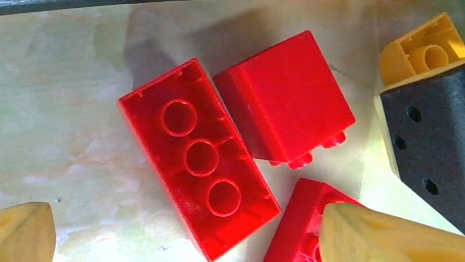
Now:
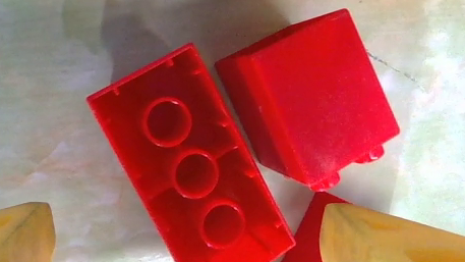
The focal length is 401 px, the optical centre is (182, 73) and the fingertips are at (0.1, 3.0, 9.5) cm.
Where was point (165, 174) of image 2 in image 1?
[178, 158]
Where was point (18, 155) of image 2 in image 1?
[61, 151]
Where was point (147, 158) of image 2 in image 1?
[163, 145]
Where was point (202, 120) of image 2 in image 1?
[205, 117]
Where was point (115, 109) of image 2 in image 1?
[139, 108]
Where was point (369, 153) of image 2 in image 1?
[334, 138]
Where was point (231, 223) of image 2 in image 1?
[230, 197]
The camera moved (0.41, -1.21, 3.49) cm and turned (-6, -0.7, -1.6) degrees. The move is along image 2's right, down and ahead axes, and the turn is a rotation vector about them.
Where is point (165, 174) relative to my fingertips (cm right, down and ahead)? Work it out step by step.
Same point in image 1: (178, 158)
Lens distortion: small
With the camera's turn undone = (178, 158) rotated by (6, 0.7, 1.6) degrees = (181, 115)
Shift in y = 115 − 174 = -59 px
Pixels from centre = 115 − 73 = 42 px
Depth = (focal length × move down − pixels from centre × move ahead) ÷ shift = (401 × (-1.21) − 42 × 3.49) ÷ (-59) = (-485.21 − 146.58) ÷ (-59) = -631.79 ÷ (-59) = 10.7 cm
Right of the camera = (x − centre x) × depth ÷ focal length = (165 − 182) × 10.7 ÷ 401 = -0.5 cm
Down from the camera = (y − centre y) × depth ÷ focal length = (174 − 73) × 10.7 ÷ 401 = 2.7 cm
Offset = (right, down, depth) − fingertips = (-0.5, 2.7, 10.7) − (0.1, 3.0, 9.5) = (-0.6, -0.3, 1.2) cm
Between the fingers? maybe
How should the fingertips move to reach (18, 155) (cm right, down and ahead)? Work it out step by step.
Same point in image 1: (61, 151)
Lens distortion: small
With the camera's turn undone = (61, 151) rotated by (6, 0.7, 1.6) degrees = (66, 105)
Shift in y = 105 − 155 = -50 px
Pixels from centre = 105 − 73 = 32 px
Depth = (focal length × move down − pixels from centre × move ahead) ÷ shift = (401 × (-1.21) − 32 × 3.49) ÷ (-50) = (-485.21 − 111.68) ÷ (-50) = -596.89 ÷ (-50) = 11.9 cm
Right of the camera = (x − centre x) × depth ÷ focal length = (18 − 182) × 11.9 ÷ 401 = -4.9 cm
Down from the camera = (y − centre y) × depth ÷ focal length = (155 − 73) × 11.9 ÷ 401 = 2.4 cm
Offset = (right, down, depth) − fingertips = (-4.9, 2.4, 11.9) − (0.1, 3.0, 9.5) = (-5.0, -0.6, 2.4) cm
Between the fingers? no
